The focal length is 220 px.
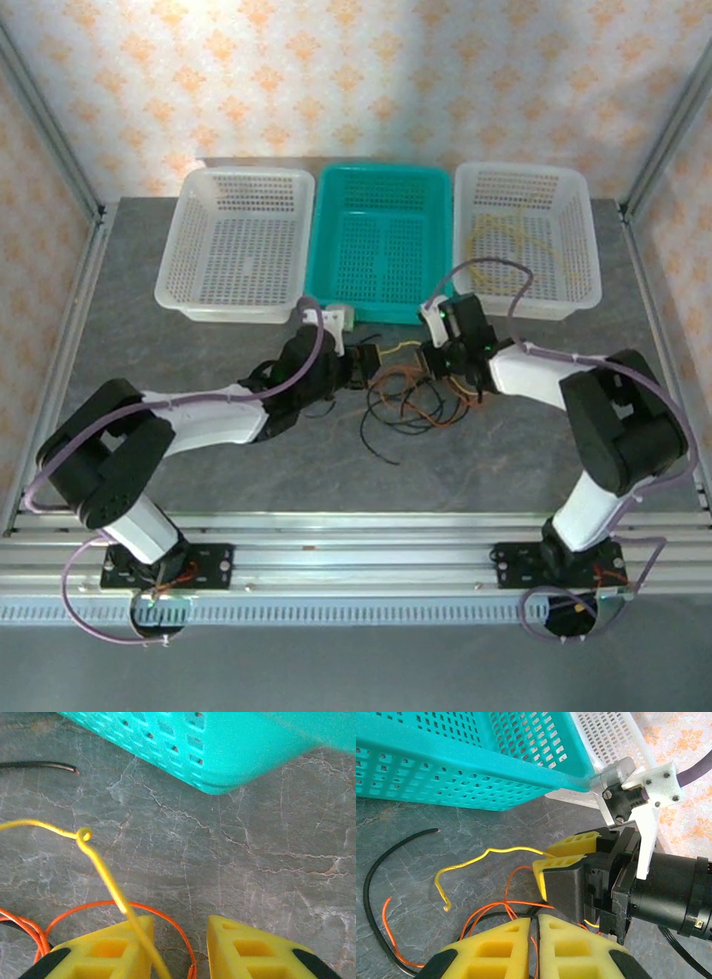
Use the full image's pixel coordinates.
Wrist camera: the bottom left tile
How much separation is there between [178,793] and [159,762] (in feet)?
0.073

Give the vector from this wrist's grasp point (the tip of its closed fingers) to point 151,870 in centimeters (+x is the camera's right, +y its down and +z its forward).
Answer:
(-1.6, -2.1, 2.6)

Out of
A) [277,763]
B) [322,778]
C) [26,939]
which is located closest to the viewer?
[277,763]

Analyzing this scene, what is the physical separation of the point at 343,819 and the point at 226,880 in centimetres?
8.1

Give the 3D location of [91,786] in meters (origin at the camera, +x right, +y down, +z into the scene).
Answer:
(-0.053, -0.034, 0.129)

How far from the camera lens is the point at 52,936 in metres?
0.111

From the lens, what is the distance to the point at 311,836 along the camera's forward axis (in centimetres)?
12.6

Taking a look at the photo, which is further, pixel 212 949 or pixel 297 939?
pixel 297 939

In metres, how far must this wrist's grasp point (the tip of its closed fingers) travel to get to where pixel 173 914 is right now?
0.023

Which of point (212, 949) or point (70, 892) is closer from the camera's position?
point (212, 949)

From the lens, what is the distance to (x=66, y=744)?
0.134 metres

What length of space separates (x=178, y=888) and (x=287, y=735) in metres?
0.090

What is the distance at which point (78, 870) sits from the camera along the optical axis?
11.9cm

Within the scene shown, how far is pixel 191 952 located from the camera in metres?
0.111

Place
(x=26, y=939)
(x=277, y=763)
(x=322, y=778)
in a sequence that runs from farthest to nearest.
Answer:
(x=322, y=778) → (x=26, y=939) → (x=277, y=763)

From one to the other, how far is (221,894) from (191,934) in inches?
1.03

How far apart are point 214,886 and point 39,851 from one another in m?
0.099

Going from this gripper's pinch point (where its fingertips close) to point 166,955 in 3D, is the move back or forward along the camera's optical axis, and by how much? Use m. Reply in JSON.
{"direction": "forward", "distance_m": 0.018}

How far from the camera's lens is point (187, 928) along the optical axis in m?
0.114

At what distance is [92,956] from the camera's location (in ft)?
0.211

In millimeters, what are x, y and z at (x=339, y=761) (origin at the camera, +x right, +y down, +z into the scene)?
(101, -52, 137)

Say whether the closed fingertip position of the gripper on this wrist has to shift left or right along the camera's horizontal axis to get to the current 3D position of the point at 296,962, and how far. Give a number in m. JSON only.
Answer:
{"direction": "right", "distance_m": 0.031}

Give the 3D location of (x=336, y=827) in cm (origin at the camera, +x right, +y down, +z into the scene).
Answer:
(9.3, -1.0, 12.8)

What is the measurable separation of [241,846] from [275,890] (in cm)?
3.1

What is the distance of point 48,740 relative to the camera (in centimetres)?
13.4

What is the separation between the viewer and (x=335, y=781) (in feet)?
0.439
